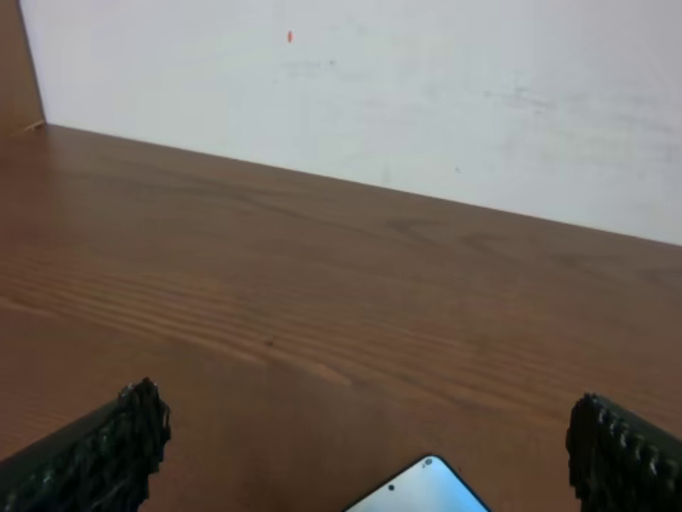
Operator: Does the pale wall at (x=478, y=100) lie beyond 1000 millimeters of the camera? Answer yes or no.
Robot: No
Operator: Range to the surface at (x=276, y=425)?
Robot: 28.6 centimeters
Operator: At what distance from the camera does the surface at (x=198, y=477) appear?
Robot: 25.4 centimeters
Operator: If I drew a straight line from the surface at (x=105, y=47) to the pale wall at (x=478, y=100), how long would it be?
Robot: 47.8 centimeters
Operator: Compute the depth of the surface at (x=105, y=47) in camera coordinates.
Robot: 60.9 centimeters
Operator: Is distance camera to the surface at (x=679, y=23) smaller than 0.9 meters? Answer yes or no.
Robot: Yes
